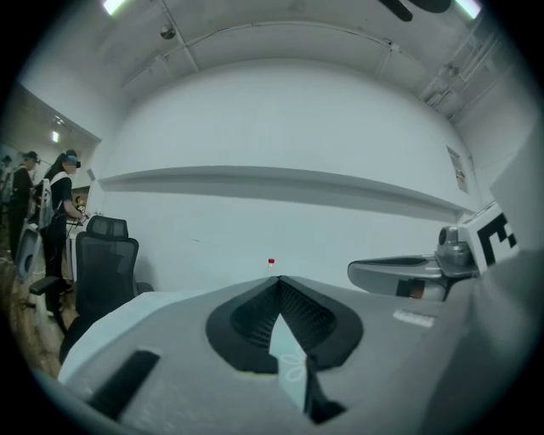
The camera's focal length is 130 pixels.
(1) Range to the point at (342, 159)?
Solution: Roughly 27.4 in.
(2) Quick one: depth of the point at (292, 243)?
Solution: 31.6 in, roughly.
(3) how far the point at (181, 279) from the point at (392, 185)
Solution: ~65.5 in
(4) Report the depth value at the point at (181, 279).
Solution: The point at (181, 279) sits about 32.0 in away.
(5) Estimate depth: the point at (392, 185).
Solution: It's roughly 26.0 in from the lens.
